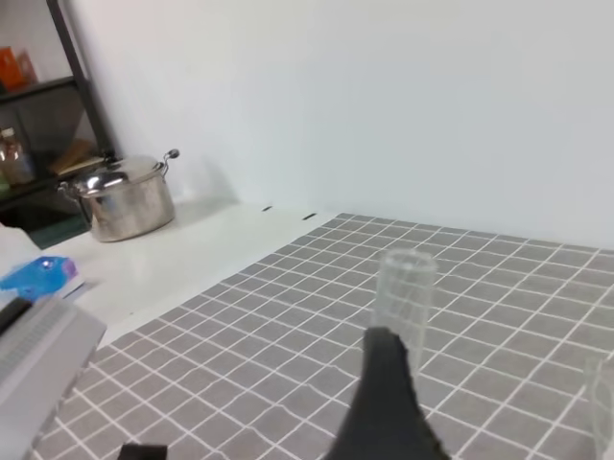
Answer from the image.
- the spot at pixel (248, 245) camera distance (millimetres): 1061
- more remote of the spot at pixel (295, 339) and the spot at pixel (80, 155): spot at pixel (80, 155)
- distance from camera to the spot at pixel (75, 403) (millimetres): 682
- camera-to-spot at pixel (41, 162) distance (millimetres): 1921
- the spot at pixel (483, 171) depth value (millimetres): 845
